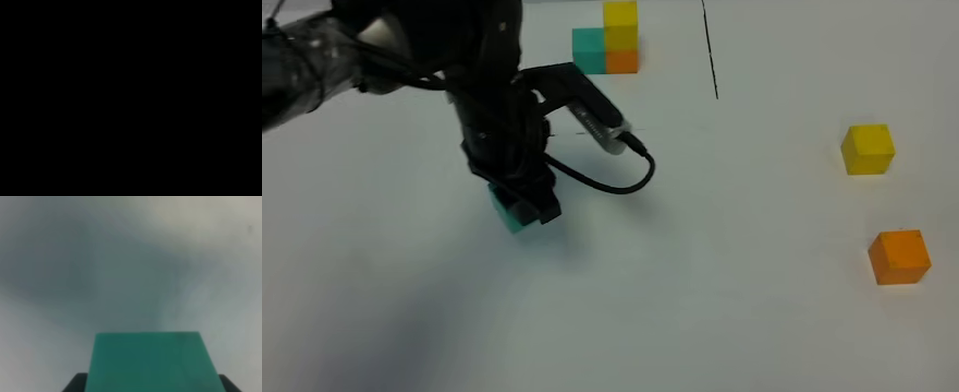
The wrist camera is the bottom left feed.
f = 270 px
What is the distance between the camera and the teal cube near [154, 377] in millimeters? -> 92 millimeters, roughly.
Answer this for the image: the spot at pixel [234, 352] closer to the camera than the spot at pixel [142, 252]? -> No
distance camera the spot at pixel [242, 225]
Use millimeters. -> Around 150 millimeters.
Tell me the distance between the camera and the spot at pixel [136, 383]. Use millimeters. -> Its depth is about 90 millimeters.
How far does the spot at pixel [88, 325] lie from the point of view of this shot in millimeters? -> Maybe 180 millimeters.
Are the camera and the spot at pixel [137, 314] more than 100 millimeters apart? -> Yes
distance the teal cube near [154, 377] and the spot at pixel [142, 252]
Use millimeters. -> That's roughly 85 millimeters.
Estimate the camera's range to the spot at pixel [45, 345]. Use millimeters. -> I'd say 187 millimeters.
